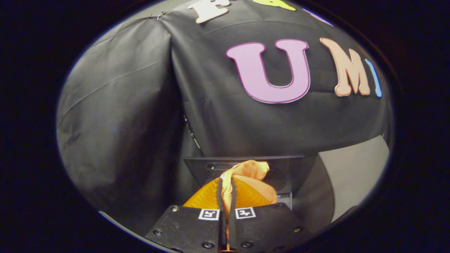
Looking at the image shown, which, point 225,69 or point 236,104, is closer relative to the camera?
point 225,69

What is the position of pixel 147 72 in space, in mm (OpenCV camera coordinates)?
(-274, -231, 267)

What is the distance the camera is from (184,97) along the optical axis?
41.8 cm

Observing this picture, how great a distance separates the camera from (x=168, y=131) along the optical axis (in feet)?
1.31

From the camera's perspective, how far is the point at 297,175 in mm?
265

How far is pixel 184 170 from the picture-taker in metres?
0.47

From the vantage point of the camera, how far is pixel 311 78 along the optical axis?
0.959 feet

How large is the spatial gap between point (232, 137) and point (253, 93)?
0.25m

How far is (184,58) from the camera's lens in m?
0.36

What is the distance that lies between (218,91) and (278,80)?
0.25 meters

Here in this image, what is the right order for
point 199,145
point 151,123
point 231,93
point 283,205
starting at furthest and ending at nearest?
point 199,145
point 231,93
point 151,123
point 283,205

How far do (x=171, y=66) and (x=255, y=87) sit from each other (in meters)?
0.34

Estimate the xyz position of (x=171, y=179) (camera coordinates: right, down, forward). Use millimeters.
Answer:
(-238, 237, 406)

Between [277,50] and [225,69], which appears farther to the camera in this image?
[225,69]

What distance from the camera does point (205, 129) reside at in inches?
19.42

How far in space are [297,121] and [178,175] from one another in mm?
574

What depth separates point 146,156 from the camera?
0.31m
